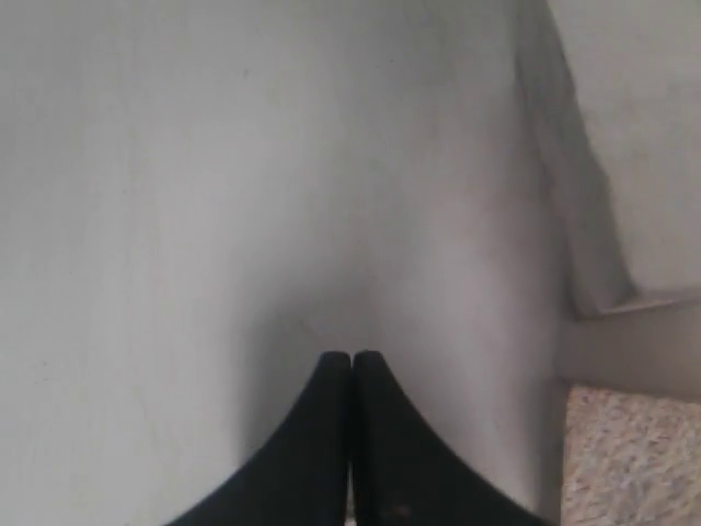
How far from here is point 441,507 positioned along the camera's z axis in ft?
0.210

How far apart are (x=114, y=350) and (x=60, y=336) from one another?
2.6 cm

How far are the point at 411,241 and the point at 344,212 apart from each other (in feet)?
0.084

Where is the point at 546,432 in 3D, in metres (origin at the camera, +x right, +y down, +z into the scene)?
(0.055, 0.053, 0.152)

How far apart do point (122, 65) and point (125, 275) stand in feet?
0.290

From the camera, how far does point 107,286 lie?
8.15 inches

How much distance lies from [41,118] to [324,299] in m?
0.154

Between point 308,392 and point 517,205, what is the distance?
0.098 metres

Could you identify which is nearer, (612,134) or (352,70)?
(612,134)

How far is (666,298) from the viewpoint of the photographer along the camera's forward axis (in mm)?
85

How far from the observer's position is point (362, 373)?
0.104 metres

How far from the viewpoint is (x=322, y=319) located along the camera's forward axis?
178 millimetres

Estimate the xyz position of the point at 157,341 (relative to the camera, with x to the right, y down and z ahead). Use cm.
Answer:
(-6.9, 3.6, 19.6)

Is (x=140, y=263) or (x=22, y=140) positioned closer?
(x=140, y=263)

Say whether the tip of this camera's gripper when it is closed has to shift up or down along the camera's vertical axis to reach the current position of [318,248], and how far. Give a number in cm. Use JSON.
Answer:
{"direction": "up", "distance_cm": 3.0}

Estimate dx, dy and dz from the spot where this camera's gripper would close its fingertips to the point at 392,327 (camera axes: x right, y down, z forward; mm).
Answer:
(14, -5, 50)

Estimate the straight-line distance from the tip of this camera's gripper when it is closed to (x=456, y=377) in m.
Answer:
0.053

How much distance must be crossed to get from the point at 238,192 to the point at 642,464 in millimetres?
150

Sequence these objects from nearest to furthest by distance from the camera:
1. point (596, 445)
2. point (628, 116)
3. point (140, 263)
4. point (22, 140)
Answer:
point (628, 116)
point (596, 445)
point (140, 263)
point (22, 140)

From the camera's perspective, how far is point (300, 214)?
0.615 ft

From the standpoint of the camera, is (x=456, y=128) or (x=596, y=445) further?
(x=456, y=128)

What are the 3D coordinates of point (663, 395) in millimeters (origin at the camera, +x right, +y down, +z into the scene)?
(83, 41, 145)

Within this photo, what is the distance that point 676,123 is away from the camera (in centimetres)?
8.6

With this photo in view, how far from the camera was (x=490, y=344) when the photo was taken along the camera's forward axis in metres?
0.160

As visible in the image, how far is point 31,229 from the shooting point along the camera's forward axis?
8.83 inches

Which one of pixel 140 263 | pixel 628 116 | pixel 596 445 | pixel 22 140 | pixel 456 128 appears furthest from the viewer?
pixel 22 140

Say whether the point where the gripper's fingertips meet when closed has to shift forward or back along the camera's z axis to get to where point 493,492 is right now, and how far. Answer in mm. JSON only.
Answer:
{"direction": "back", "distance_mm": 51}
